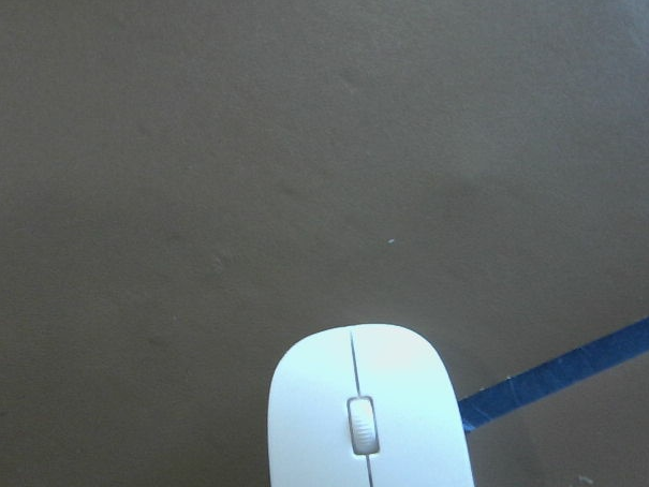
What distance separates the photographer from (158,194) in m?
0.170

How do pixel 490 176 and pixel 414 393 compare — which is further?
pixel 490 176

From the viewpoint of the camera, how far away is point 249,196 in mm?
168

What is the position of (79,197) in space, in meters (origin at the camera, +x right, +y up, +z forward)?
(-0.084, 0.016, 0.171)

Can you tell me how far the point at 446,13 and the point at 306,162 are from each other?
0.070 meters

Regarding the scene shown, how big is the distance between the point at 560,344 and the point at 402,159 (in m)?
0.079

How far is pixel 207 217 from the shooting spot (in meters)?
0.169

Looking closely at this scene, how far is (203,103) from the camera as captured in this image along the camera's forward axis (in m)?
0.171

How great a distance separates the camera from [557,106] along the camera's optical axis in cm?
16.5

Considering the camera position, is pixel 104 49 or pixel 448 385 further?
pixel 104 49

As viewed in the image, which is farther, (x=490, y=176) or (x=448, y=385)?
(x=490, y=176)

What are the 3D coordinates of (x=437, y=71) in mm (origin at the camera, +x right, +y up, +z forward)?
(38, 58, 168)

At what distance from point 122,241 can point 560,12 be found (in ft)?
0.547

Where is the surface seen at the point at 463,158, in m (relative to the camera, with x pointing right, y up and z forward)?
(0.046, 0.028, 0.165)

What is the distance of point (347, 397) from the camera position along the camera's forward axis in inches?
5.61

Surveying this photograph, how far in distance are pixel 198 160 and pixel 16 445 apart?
0.114 m

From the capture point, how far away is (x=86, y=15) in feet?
0.574

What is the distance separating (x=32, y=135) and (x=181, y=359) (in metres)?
0.094

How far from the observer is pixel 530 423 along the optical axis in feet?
0.522

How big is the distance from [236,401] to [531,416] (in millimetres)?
95

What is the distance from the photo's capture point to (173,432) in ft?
0.540
